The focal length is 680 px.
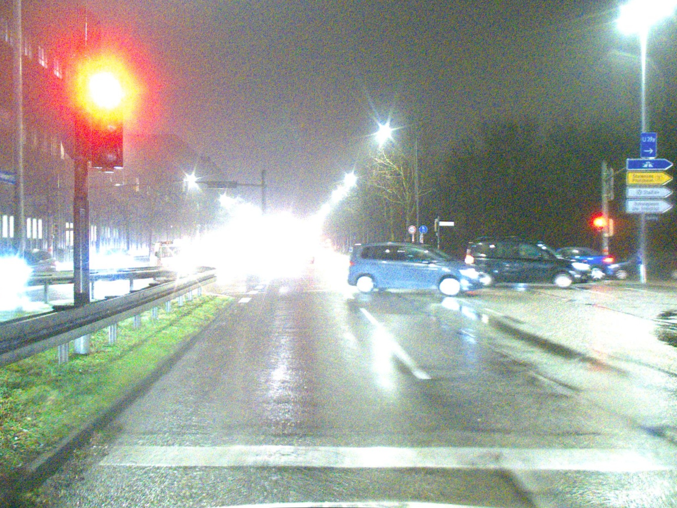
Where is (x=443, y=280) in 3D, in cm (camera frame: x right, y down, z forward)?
(325, 79, 2116)

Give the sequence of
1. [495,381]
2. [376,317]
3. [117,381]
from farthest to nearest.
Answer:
[376,317] > [495,381] > [117,381]

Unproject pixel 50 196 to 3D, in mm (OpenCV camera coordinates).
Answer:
(-18921, -3617, 44550)

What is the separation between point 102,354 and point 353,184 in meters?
59.5

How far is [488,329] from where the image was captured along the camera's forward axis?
13.4 metres

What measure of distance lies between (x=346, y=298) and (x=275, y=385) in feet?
42.1

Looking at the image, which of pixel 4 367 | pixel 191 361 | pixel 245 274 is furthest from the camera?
pixel 245 274

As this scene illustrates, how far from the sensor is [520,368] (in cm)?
895

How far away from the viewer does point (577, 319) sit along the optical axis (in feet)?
49.2

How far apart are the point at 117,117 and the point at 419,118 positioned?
161ft

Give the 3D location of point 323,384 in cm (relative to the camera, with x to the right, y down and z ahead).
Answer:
(-18, 144, 792)

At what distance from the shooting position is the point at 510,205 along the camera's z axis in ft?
213

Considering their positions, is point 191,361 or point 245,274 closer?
point 191,361

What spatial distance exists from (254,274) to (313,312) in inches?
1033

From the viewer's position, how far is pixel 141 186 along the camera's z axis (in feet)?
147

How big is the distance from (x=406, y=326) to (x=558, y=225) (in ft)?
149

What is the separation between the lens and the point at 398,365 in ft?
30.6

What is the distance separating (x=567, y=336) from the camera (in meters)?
12.4

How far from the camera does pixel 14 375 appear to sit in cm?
672

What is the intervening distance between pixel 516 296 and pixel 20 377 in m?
17.1

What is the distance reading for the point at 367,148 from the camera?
58.3 m

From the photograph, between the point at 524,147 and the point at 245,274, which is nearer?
the point at 245,274

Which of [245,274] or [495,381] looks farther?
[245,274]
